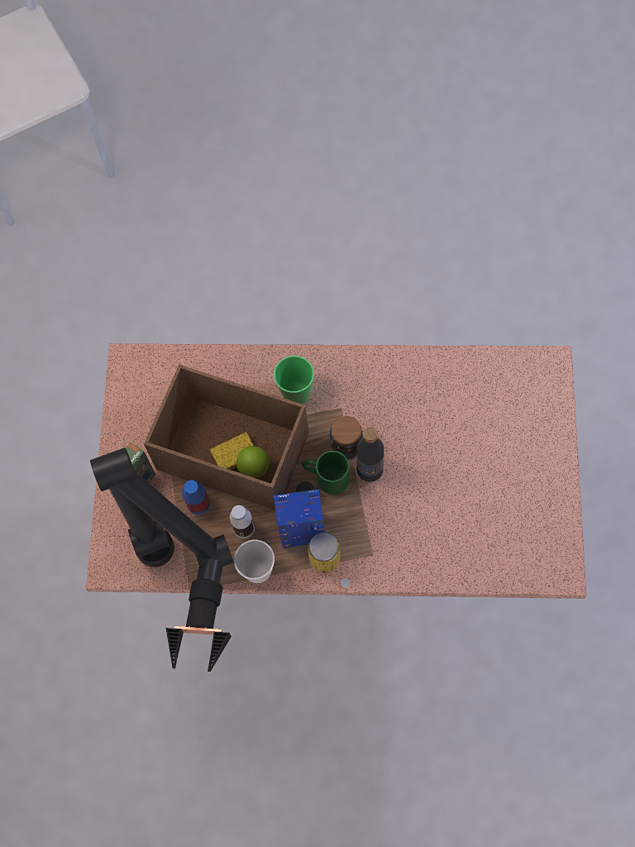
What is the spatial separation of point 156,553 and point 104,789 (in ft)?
3.61

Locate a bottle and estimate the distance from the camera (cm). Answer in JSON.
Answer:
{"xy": [195, 497], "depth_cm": 258.8}

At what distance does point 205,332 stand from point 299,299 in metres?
0.33

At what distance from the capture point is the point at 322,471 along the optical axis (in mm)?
2698

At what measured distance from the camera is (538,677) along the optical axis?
343.2 centimetres

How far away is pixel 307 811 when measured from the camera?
3321 mm

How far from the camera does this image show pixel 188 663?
3.48m

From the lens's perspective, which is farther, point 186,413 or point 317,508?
point 186,413

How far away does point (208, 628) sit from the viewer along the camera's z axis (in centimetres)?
244.7

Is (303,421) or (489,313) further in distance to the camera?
(489,313)

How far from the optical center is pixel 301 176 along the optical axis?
13.383ft

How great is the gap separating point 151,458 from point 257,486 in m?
0.27

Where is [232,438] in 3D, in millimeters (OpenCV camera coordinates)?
(-194, 35, 2703)

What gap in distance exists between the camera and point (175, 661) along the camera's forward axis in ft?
7.96

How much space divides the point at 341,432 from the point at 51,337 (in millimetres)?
1591

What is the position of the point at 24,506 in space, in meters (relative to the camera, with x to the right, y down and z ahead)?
(-0.911, 0.258, 3.681)

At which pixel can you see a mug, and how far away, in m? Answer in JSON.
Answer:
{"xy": [330, 471], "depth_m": 2.697}

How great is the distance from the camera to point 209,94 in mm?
4217

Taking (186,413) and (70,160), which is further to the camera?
(70,160)
